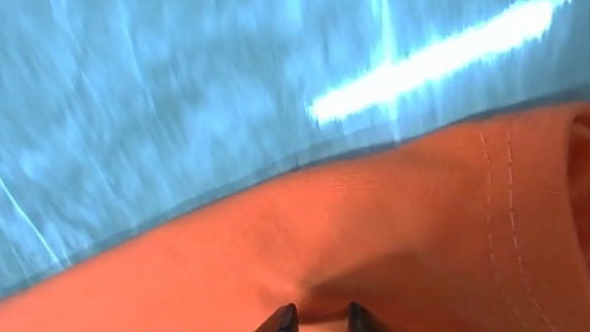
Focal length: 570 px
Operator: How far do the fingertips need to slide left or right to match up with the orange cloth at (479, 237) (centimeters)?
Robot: 3.3 cm to the right
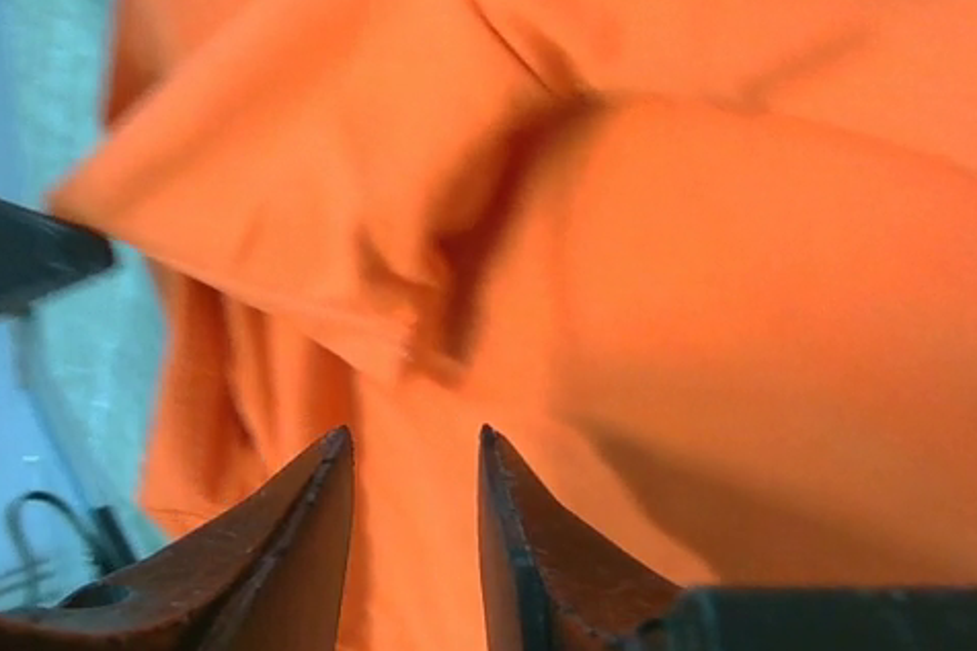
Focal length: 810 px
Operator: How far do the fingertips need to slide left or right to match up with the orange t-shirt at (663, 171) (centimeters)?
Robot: 4.1 cm to the right
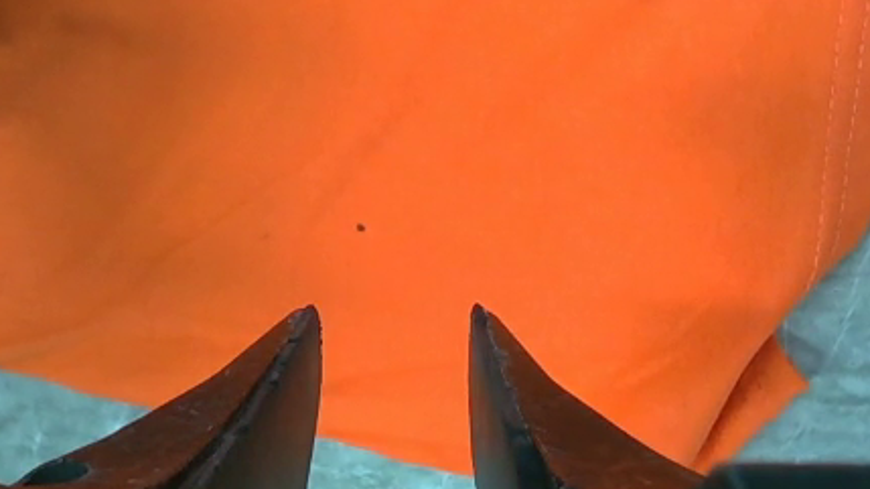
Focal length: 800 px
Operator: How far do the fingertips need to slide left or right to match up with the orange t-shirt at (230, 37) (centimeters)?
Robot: 6.6 cm to the left
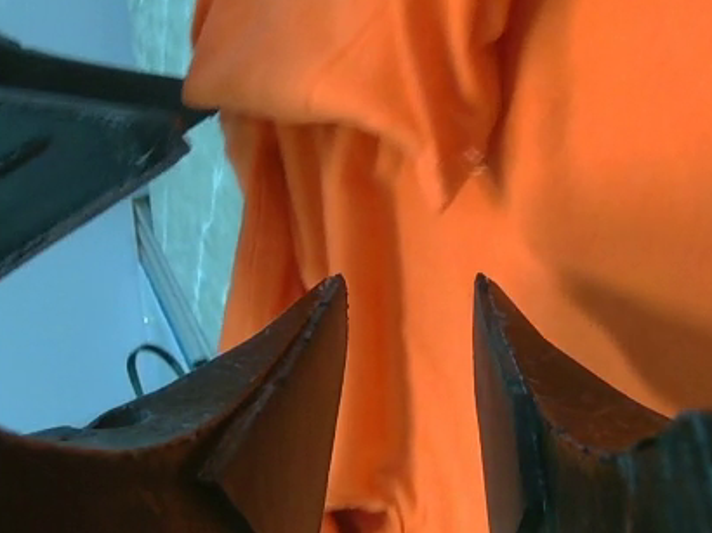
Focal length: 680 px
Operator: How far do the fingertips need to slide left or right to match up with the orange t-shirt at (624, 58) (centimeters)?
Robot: 4.1 cm to the right
